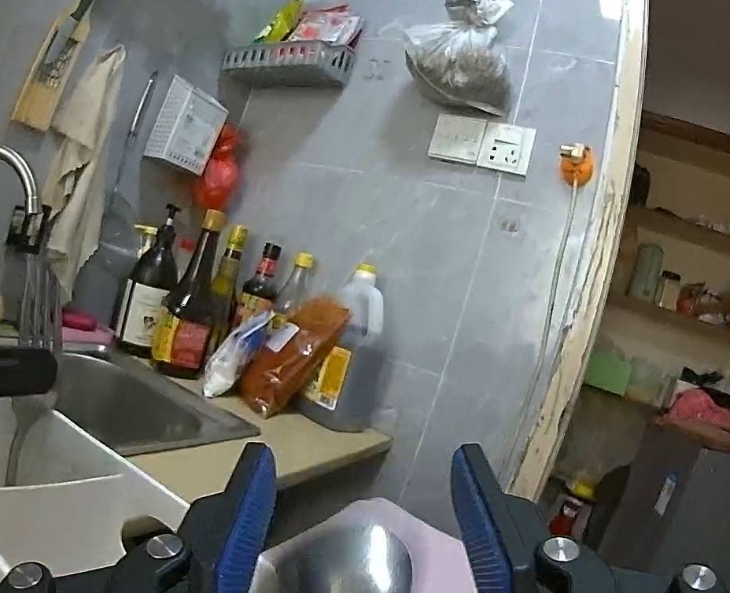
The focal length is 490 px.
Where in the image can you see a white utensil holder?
(64, 513)

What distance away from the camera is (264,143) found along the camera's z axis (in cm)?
96.7

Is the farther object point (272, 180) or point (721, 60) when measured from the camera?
point (721, 60)

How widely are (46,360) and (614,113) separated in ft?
2.72

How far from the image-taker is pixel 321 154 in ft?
2.95

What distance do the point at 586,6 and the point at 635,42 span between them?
116mm

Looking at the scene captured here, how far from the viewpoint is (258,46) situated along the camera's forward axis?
0.87m

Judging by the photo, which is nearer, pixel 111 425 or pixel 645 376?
pixel 111 425

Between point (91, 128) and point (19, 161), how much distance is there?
246 mm

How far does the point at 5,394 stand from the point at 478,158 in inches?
29.54

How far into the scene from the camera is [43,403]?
0.555ft

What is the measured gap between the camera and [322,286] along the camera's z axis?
0.86m

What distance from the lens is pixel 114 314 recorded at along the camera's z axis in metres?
0.82

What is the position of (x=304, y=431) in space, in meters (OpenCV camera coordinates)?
(-0.084, 0.188, 0.657)

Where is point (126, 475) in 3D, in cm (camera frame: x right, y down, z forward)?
(-9.0, 6.6, 15.8)

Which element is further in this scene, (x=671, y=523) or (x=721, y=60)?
(x=721, y=60)

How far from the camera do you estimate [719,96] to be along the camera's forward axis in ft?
5.22

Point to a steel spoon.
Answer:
(348, 583)

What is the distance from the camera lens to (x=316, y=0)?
0.98 meters
